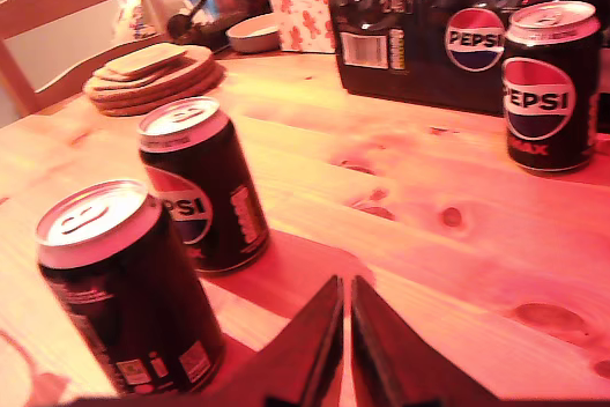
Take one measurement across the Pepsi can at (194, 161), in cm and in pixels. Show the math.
True size ≈ 12.2 cm
Endpoints: (173, 103), (234, 268)
Size in pixels = √((234 − 173)² + (268 − 103)²) = 176 px
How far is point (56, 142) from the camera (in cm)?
67.9
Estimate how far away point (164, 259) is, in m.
0.26
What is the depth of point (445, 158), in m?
0.45
